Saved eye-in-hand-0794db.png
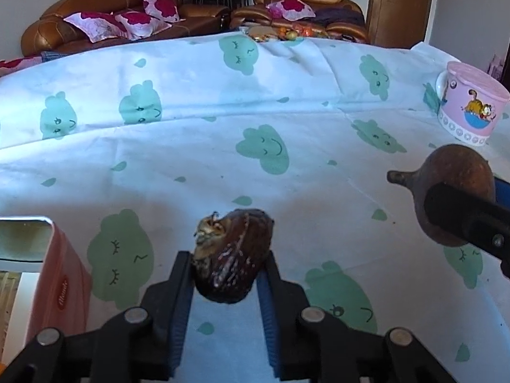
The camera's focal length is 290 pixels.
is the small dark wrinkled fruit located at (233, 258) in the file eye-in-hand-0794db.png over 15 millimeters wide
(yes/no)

Yes.

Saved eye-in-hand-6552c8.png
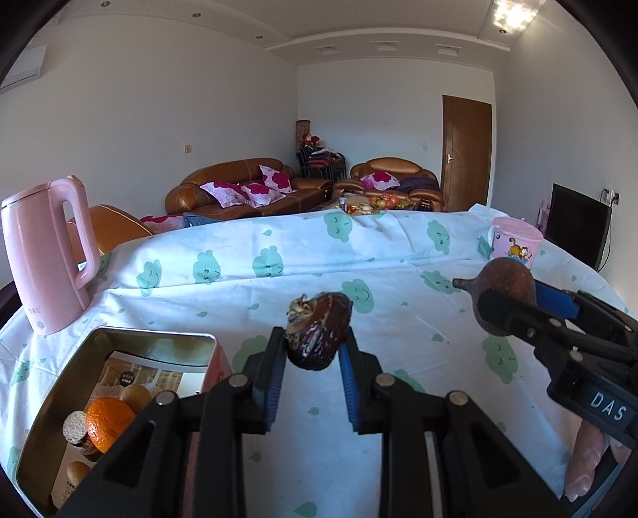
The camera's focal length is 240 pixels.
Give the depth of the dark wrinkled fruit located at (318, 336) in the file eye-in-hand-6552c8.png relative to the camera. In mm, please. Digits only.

101

